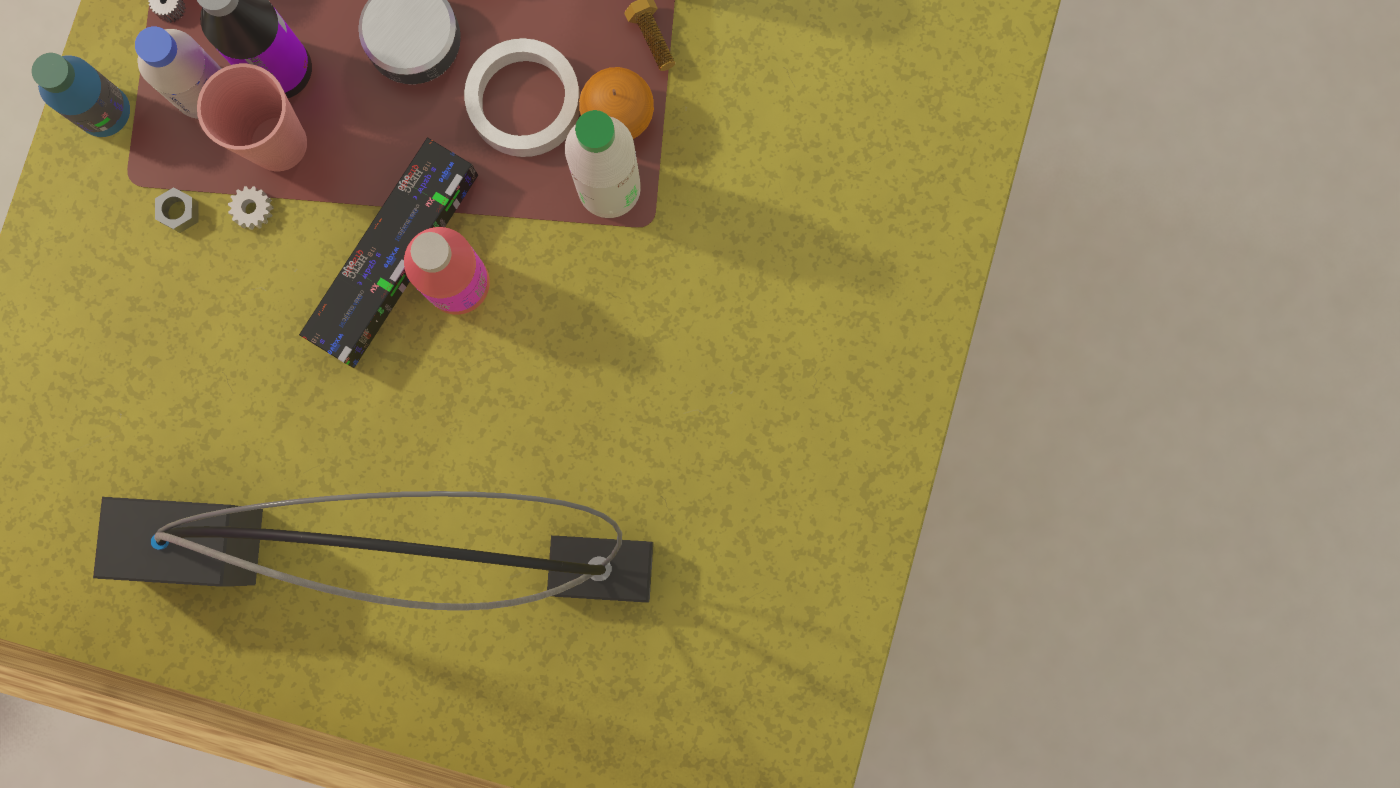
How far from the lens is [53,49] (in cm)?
208.7

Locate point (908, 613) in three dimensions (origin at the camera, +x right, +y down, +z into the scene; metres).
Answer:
(0.283, 0.298, 1.991)

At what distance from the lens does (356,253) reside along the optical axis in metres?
1.250

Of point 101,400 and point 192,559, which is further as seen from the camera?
point 101,400

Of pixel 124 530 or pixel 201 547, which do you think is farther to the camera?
pixel 124 530

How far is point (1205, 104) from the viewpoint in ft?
6.803

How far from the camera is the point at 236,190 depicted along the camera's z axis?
1283 millimetres

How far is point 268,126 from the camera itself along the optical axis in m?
1.298

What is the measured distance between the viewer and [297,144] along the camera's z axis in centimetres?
126.5

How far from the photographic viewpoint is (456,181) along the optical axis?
1.257 m

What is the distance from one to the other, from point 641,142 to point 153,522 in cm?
52.0

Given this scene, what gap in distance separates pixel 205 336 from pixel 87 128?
0.208 m

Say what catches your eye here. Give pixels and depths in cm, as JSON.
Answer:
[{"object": "bolt", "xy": [650, 31], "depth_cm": 129.1}, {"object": "cup", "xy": [250, 116], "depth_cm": 127.7}]

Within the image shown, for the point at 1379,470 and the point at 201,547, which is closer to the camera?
the point at 201,547

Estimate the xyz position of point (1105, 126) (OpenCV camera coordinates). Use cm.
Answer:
(57.3, -37.8, 207.0)

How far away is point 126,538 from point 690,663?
471mm

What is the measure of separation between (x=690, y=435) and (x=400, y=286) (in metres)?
0.282

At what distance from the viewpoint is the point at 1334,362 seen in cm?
203.0
